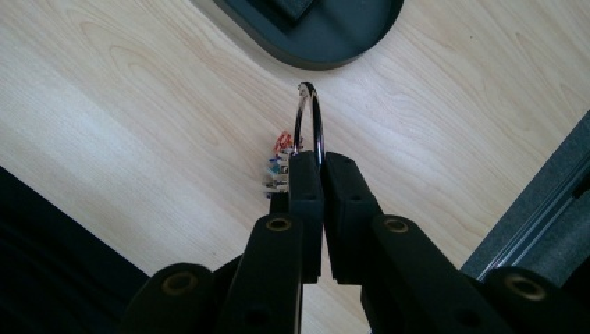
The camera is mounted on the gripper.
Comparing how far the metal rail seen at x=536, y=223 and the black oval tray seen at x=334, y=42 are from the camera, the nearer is the black oval tray.
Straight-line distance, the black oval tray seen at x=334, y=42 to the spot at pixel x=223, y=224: 20.4 cm.
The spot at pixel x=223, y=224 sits 28.8 cm from the camera.
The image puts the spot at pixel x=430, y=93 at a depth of 30.8 cm.
